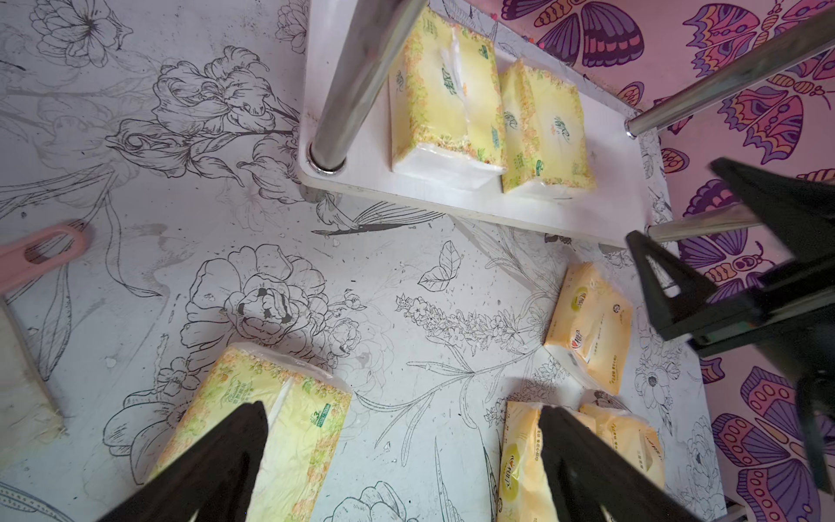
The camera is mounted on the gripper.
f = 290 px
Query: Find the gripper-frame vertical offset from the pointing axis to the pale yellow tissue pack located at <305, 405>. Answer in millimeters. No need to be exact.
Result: 90 mm down
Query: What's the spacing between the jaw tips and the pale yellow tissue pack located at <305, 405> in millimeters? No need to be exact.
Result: 136 mm
